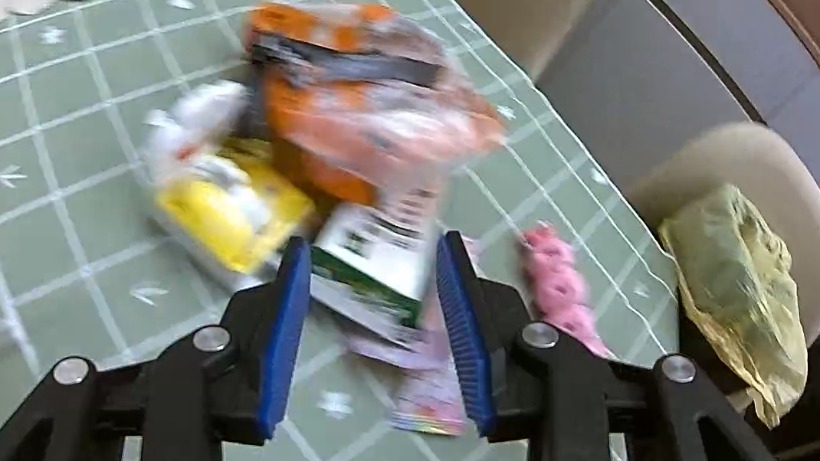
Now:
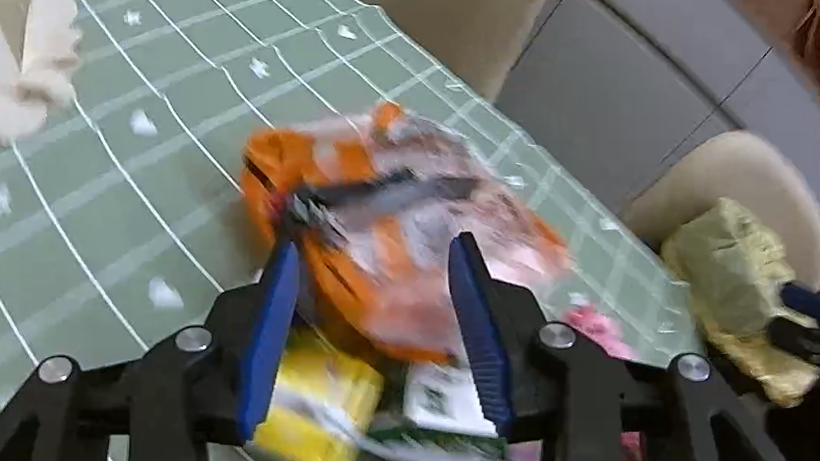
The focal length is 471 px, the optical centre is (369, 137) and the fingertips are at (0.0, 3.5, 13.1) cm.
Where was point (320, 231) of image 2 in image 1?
[289, 71]
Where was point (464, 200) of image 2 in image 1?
[427, 87]
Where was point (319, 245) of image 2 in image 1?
[285, 82]
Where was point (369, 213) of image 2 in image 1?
[336, 74]
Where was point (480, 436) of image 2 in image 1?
[391, 290]
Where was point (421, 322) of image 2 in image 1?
[358, 158]
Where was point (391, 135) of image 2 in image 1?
[378, 28]
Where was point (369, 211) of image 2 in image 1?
[336, 72]
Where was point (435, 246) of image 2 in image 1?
[384, 104]
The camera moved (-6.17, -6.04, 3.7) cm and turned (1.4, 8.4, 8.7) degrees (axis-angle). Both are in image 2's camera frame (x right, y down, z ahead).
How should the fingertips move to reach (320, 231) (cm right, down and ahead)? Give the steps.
Same point in image 1: (289, 71)
Lens distortion: small
Corrected for the turn = (289, 71) rotated by (-1.4, -8.4, -8.7) degrees = (208, 99)
Disparity in y = 99 − 231 = -132 px
Pixels from centre = 99 − 137 = -38 px
Depth = (focal length × move down − pixels from centre × move ahead) / disparity = (471 × (-6.04) − (-38) × 3.7) / (-132) = (-2844.84 − (-140.6)) / (-132) = -2704.24 / (-132) = 20.5 cm
Right of the camera = (x − centre x) × depth / focal length = (320 − 369) × 20.5 / 471 = -2.1 cm
Down from the camera = (y − centre y) × depth / focal length = (231 − 137) × 20.5 / 471 = 4.1 cm
From the fingertips = (right, down, depth) − fingertips = (-2.1, 4.1, 20.5) − (0.0, 3.5, 13.1) = (-2.1, 0.6, 7.4) cm
Is that point where the fingertips would close? no
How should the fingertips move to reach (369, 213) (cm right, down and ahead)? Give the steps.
Same point in image 1: (336, 74)
Lens distortion: small
Corrected for the turn = (336, 74) rotated by (-1.4, -8.4, -8.7) degrees = (257, 95)
Disparity in y = 95 − 213 = -118 px
Pixels from centre = 95 − 137 = -42 px
Depth = (focal length × move down − pixels from centre × move ahead) / disparity = (471 × (-6.04) − (-42) × 3.7) / (-118) = (-2844.84 − (-155.4)) / (-118) = -2689.44 / (-118) = 22.8 cm
Right of the camera = (x − centre x) × depth / focal length = (369 − 369) × 22.8 / 471 = 0.0 cm
Down from the camera = (y − centre y) × depth / focal length = (213 − 137) × 22.8 / 471 = 3.7 cm
From the fingertips = (right, down, depth) − fingertips = (0.0, 3.7, 22.8) − (0.0, 3.5, 13.1) = (0.0, 0.2, 9.7) cm
Is that point where the fingertips would close? no
